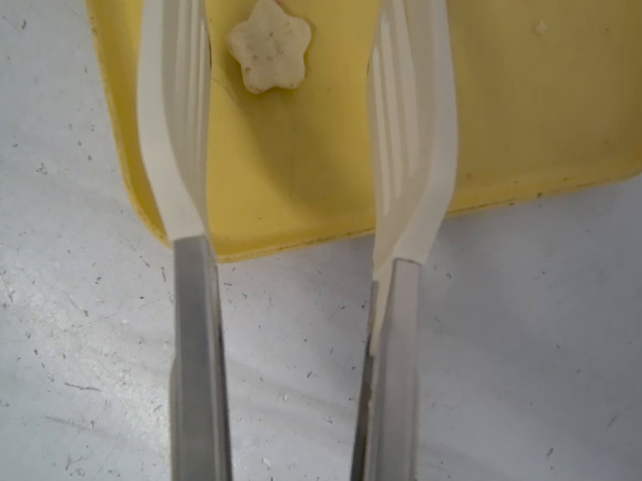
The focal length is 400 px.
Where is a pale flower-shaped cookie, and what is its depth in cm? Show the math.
Location: (270, 46)
Opposite edges: (245, 88), (293, 15)
Apparent size = √((293 - 245)² + (88 - 15)²) = 87 px
True size ≈ 3.1 cm
Distance from the camera = focal length · true size / apparent size = 400 · 3.1 / 87 = 14.3 cm
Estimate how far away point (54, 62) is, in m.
0.149
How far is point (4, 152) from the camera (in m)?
0.150
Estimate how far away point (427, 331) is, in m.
0.168
